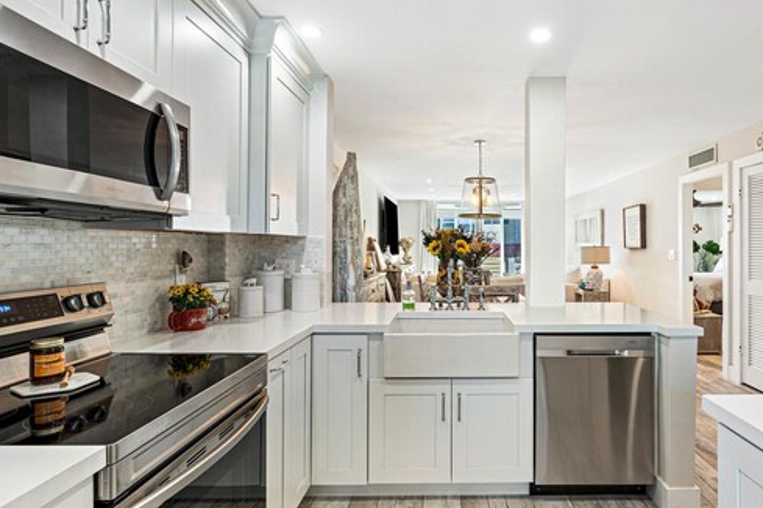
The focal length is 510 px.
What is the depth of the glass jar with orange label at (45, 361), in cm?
136.6
